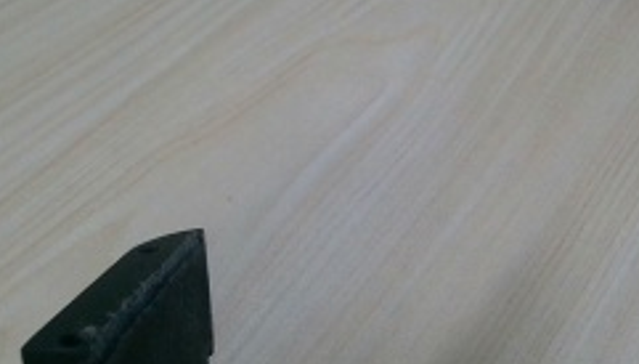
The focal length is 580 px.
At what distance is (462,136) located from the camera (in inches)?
6.91

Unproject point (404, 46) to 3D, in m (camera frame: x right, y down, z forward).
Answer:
(0.029, -0.045, 0.197)

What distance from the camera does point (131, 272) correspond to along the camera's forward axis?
0.08 metres

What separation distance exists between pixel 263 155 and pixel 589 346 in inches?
4.14

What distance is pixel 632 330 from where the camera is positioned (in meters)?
0.14

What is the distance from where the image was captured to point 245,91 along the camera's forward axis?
18.8 cm

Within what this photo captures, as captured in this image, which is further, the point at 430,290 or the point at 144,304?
the point at 430,290

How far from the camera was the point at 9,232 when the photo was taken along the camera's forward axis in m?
0.16

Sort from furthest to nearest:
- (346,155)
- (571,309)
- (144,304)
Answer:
1. (346,155)
2. (571,309)
3. (144,304)

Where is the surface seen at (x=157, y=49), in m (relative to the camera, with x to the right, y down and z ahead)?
(-0.052, -0.043, 0.199)

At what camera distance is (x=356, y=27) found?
0.662ft

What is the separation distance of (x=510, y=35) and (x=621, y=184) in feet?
0.22

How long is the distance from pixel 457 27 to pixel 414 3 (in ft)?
0.06

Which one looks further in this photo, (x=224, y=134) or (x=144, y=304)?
(x=224, y=134)

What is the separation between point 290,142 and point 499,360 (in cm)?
8.7

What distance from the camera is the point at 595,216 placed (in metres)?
0.16

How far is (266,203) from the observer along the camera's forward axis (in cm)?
16.6

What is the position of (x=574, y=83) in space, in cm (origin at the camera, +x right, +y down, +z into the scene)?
(8.5, -3.3, 18.6)

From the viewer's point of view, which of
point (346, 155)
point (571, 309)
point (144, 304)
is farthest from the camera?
point (346, 155)

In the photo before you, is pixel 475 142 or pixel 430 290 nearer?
pixel 430 290

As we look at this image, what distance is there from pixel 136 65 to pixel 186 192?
2.09 inches

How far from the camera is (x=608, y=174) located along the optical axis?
16.6 centimetres

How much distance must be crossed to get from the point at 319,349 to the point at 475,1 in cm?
13.8
